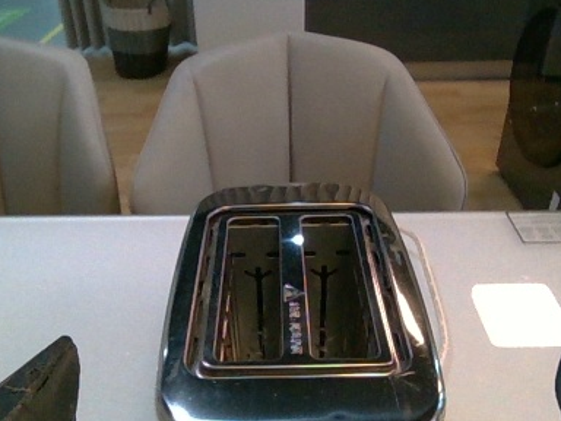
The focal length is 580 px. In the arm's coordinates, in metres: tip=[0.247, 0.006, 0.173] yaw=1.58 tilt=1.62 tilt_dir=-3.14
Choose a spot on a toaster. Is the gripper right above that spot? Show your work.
Toaster: at (298, 369)
Going straight down, the gripper lands: below the picture
Offset right in the picture: about 0.003 m
Offset up in the picture: about 0.155 m
Picture right, in the arm's axes = (cos(yaw), sin(yaw)) = (cos(1.58), sin(1.58)) = (-0.009, 1.000)
Picture up, in the arm's axes = (-sin(yaw), cos(yaw)) = (-1.000, -0.009)
Move = offset right * picture right + offset up * picture up = 0.003 * (-0.009, 1.000) + 0.155 * (-1.000, -0.009) = (-0.155, 0.002) m
Goal = tip + move = (0.247, 0.006) + (-0.155, 0.002) = (0.092, 0.008) m
Distance to move = sqrt((-0.155)^2 + 0.002^2) = 0.155 m
Lined up (within 0.02 m)? 0.155 >= 0.02, so no
